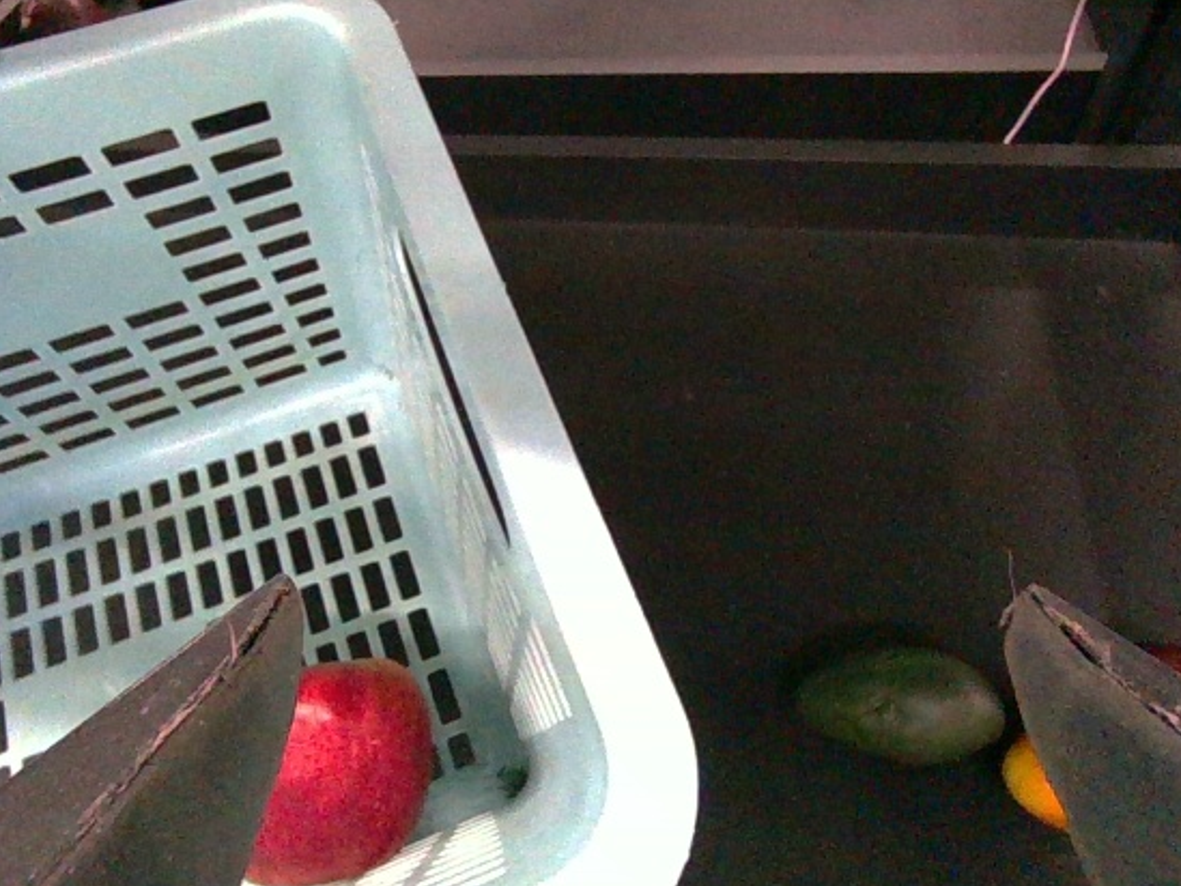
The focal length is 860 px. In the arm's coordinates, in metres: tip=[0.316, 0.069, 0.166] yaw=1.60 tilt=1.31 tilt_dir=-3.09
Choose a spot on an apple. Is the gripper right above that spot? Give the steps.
Apple: at (349, 766)
Going straight down, the gripper lands at: (667, 855)
Error right in the image: about -0.101 m
Error up in the image: about 0.061 m
Image right, in the arm's axes = (cos(yaw), sin(yaw)) = (cos(1.60), sin(1.60)) = (-0.029, 1.000)
Image up, in the arm's axes = (-sin(yaw), cos(yaw)) = (-1.000, -0.029)
Move = error right * image right + error up * image up = -0.101 * (-0.029, 1.000) + 0.061 * (-1.000, -0.029) = (-0.058, -0.103) m
New position = tip + move = (0.316, 0.069) + (-0.058, -0.103) = (0.258, -0.034) m
Distance to move = sqrt((-0.058)^2 + (-0.103)^2) = 0.118 m
Lined up (within 0.02 m)? 0.118 >= 0.02, so no
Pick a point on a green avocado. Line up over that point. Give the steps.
Green avocado: at (904, 702)
Going straight down, the gripper lands at: (667, 855)
Error right in the image: about 0.122 m
Error up in the image: about 0.147 m
Image right, in the arm's axes = (cos(yaw), sin(yaw)) = (cos(1.60), sin(1.60)) = (-0.029, 1.000)
Image up, in the arm's axes = (-sin(yaw), cos(yaw)) = (-1.000, -0.029)
Move = error right * image right + error up * image up = 0.122 * (-0.029, 1.000) + 0.147 * (-1.000, -0.029) = (-0.151, 0.118) m
New position = tip + move = (0.316, 0.069) + (-0.151, 0.118) = (0.165, 0.187) m
Distance to move = sqrt((-0.151)^2 + 0.118^2) = 0.192 m
Lined up before the move (within 0.02 m)? 0.192 >= 0.02, so no
